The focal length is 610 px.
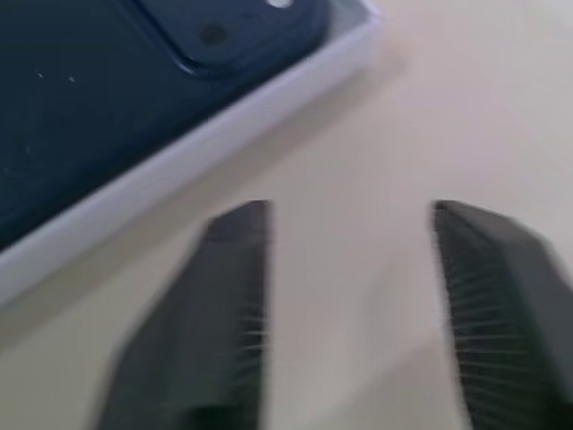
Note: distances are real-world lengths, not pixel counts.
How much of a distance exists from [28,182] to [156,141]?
3.0 cm

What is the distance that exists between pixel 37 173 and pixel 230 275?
0.082 meters

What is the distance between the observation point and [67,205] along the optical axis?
137 millimetres

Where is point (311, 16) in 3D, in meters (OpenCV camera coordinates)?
(0.007, -0.052, 0.157)

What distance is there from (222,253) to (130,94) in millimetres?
82

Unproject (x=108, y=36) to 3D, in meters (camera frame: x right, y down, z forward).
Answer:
(-0.045, -0.046, 0.153)

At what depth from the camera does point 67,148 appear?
5.49 inches

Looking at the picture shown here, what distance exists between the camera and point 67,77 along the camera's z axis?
0.148 meters

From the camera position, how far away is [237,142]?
6.34 inches

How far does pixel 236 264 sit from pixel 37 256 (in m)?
0.081

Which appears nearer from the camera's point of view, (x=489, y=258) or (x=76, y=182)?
(x=489, y=258)

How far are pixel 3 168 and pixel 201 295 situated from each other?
8.7 cm

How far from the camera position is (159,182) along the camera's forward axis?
5.90 inches

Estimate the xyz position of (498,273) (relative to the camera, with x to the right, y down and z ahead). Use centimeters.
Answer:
(2.6, 0.7, 7.4)

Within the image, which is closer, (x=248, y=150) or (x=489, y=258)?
(x=489, y=258)

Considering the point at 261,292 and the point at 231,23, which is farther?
the point at 231,23

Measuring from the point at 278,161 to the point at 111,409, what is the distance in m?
0.106

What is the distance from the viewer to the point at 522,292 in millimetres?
69

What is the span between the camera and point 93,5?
0.516ft

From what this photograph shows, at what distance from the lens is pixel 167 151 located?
0.146 metres

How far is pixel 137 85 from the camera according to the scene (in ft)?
0.484
